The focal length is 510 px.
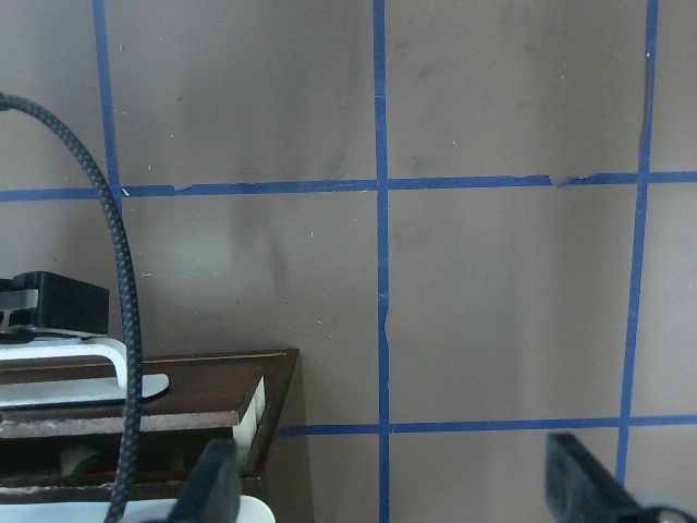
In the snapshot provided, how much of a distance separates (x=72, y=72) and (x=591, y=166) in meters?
0.472

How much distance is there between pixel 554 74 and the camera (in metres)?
0.445

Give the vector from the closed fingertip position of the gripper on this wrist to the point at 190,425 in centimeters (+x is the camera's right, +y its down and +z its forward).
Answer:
(-11.0, 4.2, 15.0)

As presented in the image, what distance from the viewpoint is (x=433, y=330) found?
1.591ft

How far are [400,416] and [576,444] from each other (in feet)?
1.245

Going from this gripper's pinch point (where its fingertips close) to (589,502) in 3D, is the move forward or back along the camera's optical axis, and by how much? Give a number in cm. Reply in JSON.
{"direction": "back", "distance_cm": 4.2}

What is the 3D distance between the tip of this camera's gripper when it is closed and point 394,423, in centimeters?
35.7

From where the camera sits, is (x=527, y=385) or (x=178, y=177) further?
(x=527, y=385)

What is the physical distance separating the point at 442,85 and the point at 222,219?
23.2cm

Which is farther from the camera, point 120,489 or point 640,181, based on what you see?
point 640,181

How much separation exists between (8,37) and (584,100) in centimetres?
51.1

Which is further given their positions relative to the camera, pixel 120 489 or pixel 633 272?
pixel 633 272

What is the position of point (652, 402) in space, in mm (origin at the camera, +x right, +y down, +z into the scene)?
(299, 138, 497)

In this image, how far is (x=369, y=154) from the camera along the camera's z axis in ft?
1.499

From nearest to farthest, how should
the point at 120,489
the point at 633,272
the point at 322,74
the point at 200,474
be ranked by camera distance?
1. the point at 200,474
2. the point at 120,489
3. the point at 322,74
4. the point at 633,272

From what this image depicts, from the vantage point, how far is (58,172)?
459mm

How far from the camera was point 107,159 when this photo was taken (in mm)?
457

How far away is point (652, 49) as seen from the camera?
44.1 centimetres

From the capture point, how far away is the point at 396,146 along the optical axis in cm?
45.5

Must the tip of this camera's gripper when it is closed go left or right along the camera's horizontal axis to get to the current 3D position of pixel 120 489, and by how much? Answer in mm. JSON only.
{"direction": "left", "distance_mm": 136}

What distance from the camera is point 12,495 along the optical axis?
28.0cm

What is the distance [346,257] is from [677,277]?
1.027 feet

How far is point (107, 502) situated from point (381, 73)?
1.243ft

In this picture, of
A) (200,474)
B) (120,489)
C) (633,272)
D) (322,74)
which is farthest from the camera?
(633,272)

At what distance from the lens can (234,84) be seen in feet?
1.465

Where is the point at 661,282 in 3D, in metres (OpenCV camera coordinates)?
(0.295, 0.018, 0.477)

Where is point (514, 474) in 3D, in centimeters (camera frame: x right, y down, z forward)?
(16.6, 21.4, 51.0)
